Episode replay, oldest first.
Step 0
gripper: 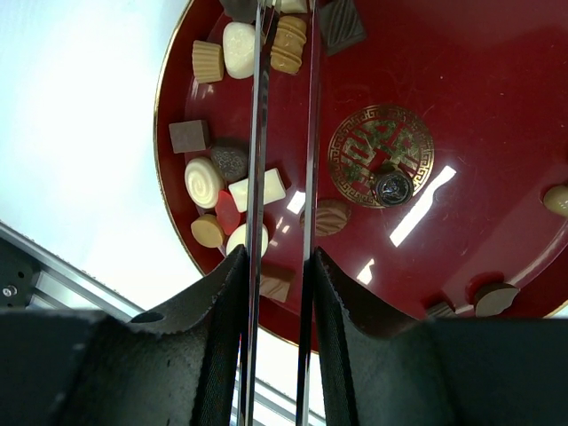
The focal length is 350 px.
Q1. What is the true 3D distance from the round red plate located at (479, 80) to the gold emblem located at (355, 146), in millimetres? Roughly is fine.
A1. Around 84 millimetres.

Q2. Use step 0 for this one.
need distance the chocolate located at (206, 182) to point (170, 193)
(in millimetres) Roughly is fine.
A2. They're about 27 millimetres apart.

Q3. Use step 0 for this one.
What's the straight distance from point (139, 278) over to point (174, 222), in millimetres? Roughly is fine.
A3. Best guess: 88 millimetres.

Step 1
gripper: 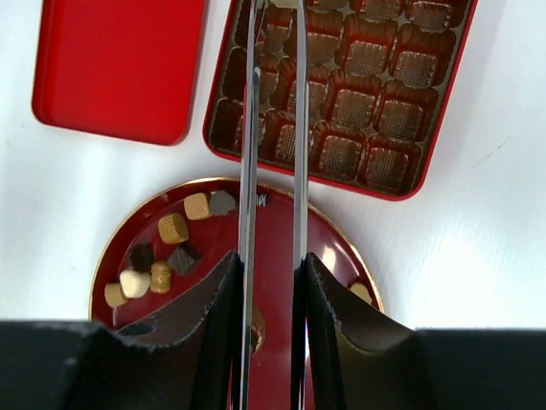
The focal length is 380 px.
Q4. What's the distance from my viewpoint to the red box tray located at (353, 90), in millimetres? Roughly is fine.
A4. I'd say 334 millimetres.

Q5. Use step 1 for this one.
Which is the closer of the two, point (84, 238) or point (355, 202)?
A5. Point (355, 202) is nearer.

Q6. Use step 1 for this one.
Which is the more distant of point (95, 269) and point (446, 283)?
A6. My answer is point (95, 269).

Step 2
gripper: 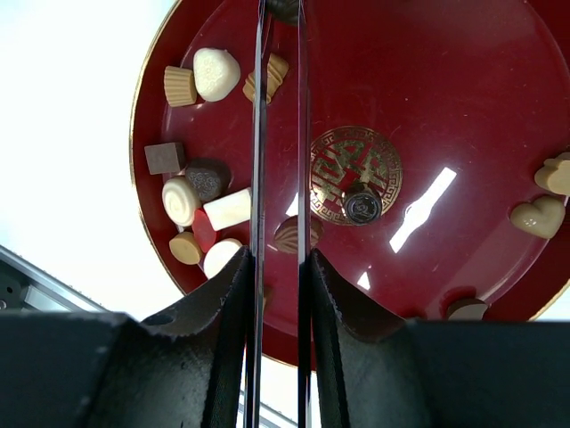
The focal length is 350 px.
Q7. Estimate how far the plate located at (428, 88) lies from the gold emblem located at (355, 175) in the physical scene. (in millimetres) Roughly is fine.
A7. Around 70 millimetres.

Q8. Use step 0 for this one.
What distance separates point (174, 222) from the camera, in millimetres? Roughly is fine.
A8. It's 247 millimetres away.

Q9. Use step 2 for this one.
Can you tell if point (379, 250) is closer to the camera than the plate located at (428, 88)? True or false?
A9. false

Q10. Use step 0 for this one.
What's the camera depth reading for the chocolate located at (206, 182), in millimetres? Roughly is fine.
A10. Somewhere near 245 millimetres.

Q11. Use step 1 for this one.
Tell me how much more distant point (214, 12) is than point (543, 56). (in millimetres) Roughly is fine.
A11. 66 millimetres more distance.

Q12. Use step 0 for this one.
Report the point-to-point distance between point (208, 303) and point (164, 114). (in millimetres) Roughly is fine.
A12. About 179 millimetres, straight-line.

